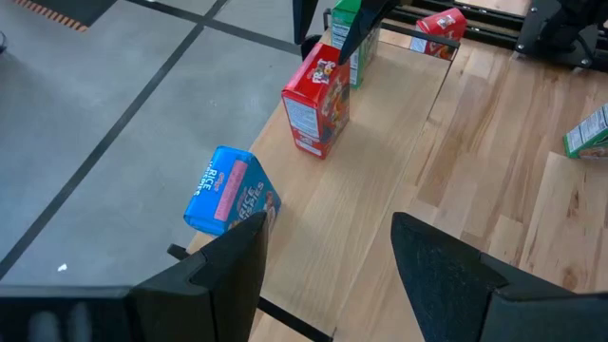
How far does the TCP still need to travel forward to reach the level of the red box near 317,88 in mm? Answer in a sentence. That'd be 206 millimetres.
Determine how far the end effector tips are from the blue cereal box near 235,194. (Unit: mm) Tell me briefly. Looks like 166 millimetres.
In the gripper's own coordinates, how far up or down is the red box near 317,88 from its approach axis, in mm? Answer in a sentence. Move the gripper 31 millimetres up.
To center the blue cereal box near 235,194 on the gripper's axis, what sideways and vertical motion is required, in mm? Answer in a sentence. Move 70 millimetres left and 50 millimetres down.
